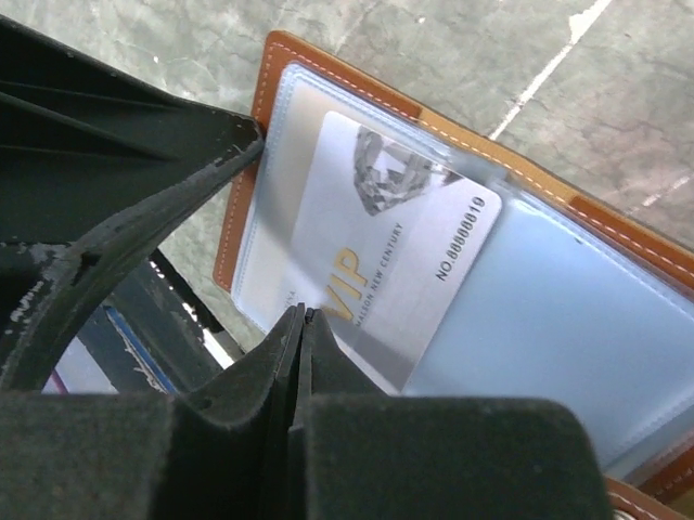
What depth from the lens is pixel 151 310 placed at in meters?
0.24

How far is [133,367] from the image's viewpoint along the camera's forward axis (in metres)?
0.27

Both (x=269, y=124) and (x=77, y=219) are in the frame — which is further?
(x=269, y=124)

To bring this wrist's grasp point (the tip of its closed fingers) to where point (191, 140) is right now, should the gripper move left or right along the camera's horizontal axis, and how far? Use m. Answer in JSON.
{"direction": "left", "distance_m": 0.031}

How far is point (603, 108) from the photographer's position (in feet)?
0.34

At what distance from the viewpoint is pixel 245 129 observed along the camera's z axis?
14.8cm

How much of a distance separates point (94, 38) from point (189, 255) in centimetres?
10.4

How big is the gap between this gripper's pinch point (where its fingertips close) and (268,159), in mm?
53

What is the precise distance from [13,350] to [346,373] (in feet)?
0.19

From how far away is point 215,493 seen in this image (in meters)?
0.04

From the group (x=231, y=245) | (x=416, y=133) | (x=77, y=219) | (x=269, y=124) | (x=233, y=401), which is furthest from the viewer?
(x=231, y=245)

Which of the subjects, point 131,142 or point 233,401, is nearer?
point 233,401

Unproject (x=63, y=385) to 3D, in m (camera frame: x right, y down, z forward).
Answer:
(-0.221, 0.097, 0.353)

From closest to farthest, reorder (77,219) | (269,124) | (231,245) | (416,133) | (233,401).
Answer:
1. (233,401)
2. (77,219)
3. (416,133)
4. (269,124)
5. (231,245)

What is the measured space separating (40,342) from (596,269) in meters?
0.12

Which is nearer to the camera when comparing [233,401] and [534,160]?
[233,401]

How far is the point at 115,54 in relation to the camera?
196 mm

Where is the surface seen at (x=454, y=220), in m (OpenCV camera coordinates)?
(0.027, -0.010, 0.122)

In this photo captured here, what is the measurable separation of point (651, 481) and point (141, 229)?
0.14 meters

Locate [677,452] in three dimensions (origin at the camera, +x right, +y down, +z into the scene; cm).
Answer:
(7.7, 4.5, 11.2)

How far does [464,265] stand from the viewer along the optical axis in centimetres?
12.5

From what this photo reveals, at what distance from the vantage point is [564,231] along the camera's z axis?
11.2 cm

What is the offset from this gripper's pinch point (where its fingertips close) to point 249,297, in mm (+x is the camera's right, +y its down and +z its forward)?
(-25, -3, 35)

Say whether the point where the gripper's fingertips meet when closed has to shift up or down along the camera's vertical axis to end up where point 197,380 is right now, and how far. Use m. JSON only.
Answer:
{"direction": "down", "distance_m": 0.045}

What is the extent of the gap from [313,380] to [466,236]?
5.8cm

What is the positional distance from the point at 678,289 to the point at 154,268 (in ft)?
0.69

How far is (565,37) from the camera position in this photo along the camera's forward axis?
0.10 metres
